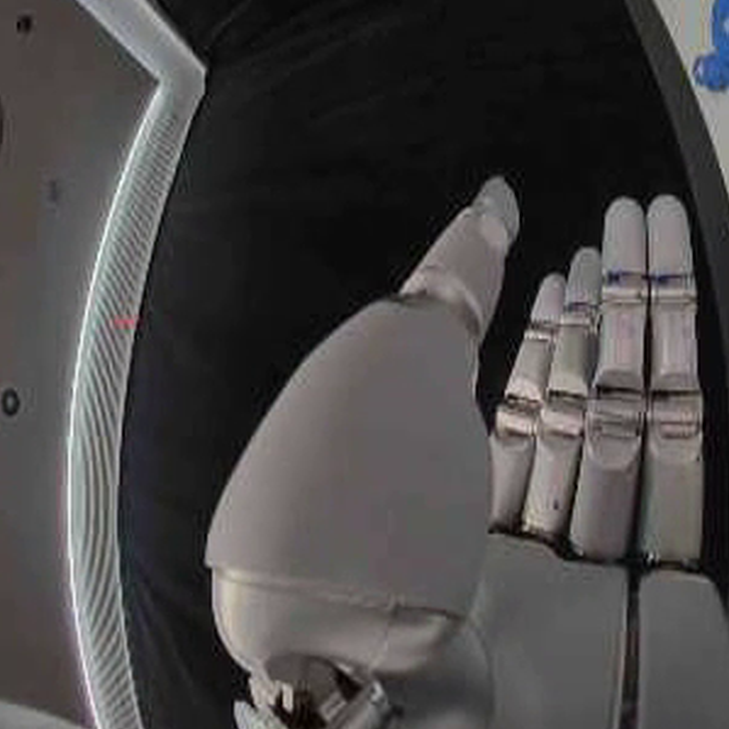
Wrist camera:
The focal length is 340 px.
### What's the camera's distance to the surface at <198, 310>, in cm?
106.5 cm

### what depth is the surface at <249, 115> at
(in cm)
120.4 cm

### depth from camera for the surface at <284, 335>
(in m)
0.866 m

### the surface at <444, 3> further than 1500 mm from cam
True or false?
False

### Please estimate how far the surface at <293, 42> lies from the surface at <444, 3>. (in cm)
69.7 cm

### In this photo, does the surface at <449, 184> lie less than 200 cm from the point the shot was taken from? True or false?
True

